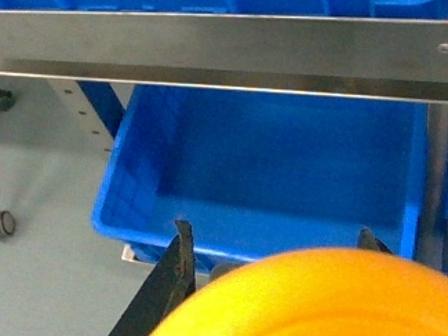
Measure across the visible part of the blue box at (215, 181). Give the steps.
Physical span ≈ 41.9 cm
Opposite edges: (104, 175), (422, 193)
Span in the image = √((422 - 104)² + (193 - 175)²) = 319 px
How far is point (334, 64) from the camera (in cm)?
39.0
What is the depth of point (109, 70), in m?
0.472
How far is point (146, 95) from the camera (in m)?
0.840
